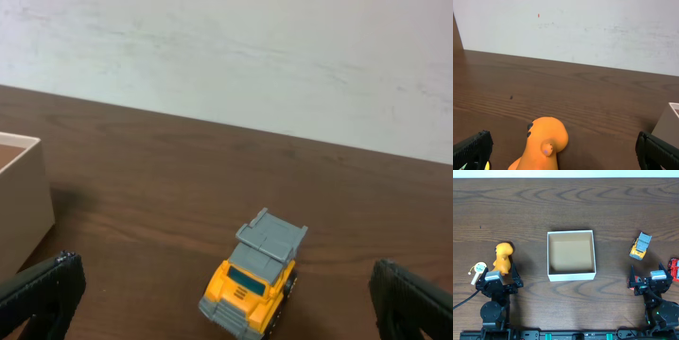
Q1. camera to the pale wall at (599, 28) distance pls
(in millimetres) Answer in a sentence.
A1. Seen from the camera, the pale wall at (599, 28) lies at a depth of 535 mm.

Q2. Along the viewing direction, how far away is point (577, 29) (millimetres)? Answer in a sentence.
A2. The camera sees point (577, 29) at a depth of 547 mm.

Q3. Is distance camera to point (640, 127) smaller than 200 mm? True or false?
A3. False

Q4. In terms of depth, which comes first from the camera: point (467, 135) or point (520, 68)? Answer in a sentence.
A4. Of point (467, 135) and point (520, 68), the one in front from the camera's view is point (467, 135).

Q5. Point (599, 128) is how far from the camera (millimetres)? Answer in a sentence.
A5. From the lens, point (599, 128) is about 331 mm away.

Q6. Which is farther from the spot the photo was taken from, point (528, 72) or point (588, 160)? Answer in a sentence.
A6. Of point (528, 72) and point (588, 160), the one with the larger depth is point (528, 72).

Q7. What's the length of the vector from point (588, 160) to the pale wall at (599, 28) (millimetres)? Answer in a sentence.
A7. The straight-line distance between point (588, 160) and the pale wall at (599, 28) is 430 mm.

